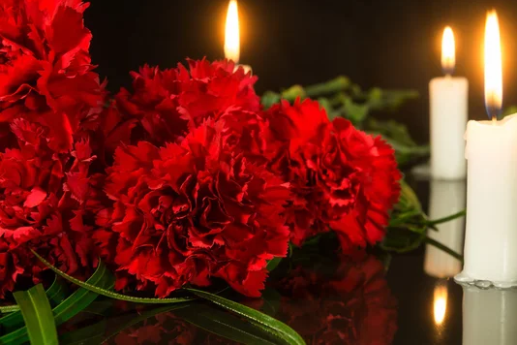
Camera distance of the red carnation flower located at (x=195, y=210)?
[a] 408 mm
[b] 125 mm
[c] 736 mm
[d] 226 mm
[a]
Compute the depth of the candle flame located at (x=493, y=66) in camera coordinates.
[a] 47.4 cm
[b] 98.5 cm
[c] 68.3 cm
[a]
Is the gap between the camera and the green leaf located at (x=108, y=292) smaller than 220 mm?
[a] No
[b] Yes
[a]
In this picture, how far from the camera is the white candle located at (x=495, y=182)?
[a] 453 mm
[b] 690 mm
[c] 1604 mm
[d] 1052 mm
[a]
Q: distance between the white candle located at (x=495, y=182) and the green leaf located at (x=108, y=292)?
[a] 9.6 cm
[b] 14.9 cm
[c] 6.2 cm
[b]
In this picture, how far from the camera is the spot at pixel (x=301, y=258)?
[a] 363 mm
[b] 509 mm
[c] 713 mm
[b]
